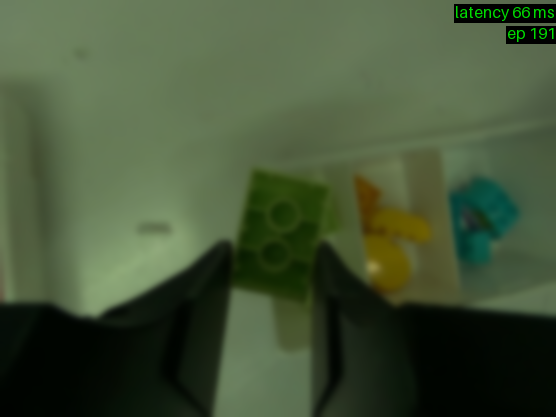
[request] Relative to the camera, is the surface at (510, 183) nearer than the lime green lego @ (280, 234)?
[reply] Nope
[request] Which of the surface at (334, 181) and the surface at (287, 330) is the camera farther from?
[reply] surface at (334, 181)
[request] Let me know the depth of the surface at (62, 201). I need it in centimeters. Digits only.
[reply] 30.1
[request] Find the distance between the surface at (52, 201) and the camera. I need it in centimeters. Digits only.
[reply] 30.0
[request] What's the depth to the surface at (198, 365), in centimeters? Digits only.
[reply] 9.2
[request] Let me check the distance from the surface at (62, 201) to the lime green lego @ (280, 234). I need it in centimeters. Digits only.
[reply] 25.5
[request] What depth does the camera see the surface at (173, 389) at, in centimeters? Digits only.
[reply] 7.4
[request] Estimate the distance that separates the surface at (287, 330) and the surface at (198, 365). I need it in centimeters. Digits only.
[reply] 17.9
